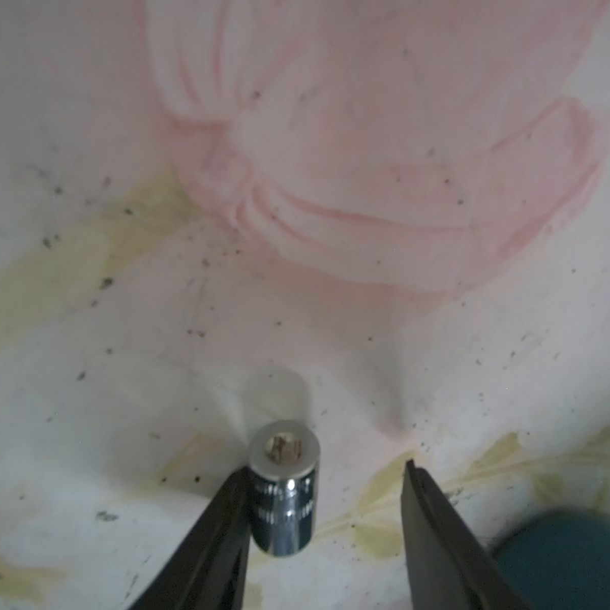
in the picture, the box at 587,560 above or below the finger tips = below
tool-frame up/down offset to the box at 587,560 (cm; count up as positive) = -5
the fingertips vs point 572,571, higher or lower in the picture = higher
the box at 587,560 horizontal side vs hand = right
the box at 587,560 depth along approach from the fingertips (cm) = 1
